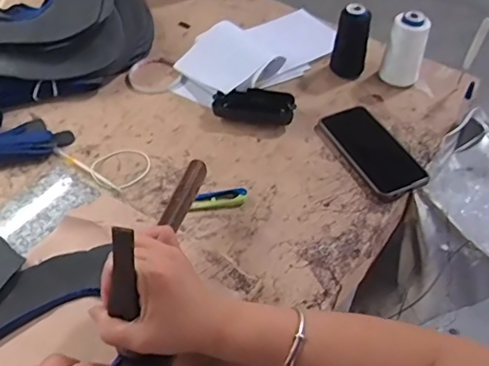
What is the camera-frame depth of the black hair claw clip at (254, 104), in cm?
71.9
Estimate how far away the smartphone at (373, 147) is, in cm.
66.5
